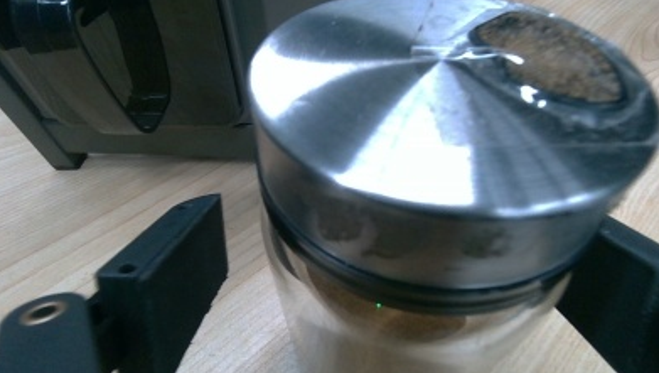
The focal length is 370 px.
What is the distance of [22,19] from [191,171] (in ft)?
0.29

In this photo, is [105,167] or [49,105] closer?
[49,105]

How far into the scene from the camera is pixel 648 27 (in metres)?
0.28

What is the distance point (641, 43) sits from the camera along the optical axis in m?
0.26

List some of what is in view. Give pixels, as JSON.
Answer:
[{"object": "brushed steel lid", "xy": [433, 130]}, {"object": "steel-lidded jar", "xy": [425, 200]}]

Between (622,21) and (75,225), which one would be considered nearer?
(75,225)

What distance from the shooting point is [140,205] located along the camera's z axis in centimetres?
15.8

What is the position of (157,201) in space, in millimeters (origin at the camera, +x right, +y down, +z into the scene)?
(-74, 7, 159)

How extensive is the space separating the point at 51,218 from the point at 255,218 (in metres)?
0.09

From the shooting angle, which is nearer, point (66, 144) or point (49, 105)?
point (49, 105)

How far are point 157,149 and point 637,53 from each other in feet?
1.02

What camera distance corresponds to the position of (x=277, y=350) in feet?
0.37

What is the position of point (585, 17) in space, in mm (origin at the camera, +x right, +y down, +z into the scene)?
(209, -137, 293)

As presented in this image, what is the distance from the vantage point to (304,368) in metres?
0.10

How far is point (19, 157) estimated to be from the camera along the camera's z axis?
0.18 metres

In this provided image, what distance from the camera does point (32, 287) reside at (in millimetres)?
131

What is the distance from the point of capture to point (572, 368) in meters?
0.11

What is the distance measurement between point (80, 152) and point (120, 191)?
3.2cm
